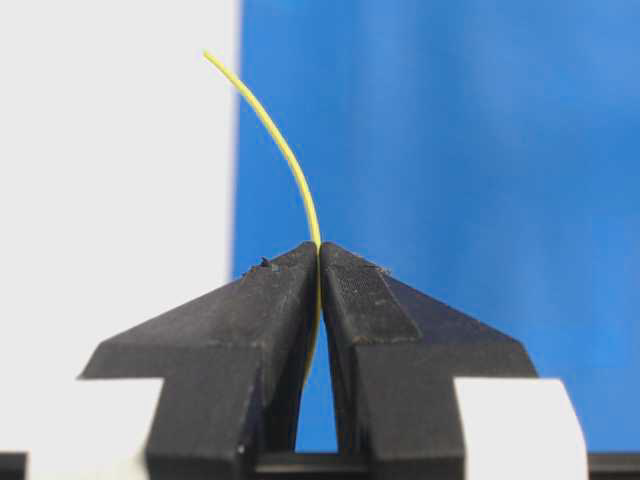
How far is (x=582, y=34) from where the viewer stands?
299 mm

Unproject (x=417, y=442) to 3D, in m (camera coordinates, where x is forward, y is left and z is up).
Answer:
(0.063, -0.011, -0.021)

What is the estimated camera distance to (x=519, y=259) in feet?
0.953

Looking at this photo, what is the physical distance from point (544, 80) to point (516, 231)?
72 mm

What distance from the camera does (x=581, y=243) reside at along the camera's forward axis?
0.968 feet

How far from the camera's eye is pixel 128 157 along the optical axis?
261 mm

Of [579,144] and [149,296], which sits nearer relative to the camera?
[149,296]

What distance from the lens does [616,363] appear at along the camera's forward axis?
0.295m

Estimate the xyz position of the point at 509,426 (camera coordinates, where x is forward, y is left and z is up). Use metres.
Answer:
(0.065, -0.020, -0.019)

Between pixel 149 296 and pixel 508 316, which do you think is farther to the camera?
pixel 508 316

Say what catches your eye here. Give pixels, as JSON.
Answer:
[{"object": "solder", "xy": [286, 151]}]

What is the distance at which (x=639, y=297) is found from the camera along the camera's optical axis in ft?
0.980

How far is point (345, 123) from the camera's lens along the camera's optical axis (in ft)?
0.933

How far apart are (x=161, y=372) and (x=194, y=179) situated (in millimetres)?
201

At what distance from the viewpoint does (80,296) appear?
0.833 feet

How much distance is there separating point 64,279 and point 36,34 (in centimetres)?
10.1

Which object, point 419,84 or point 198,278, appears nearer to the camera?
point 198,278

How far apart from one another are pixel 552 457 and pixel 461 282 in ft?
0.750
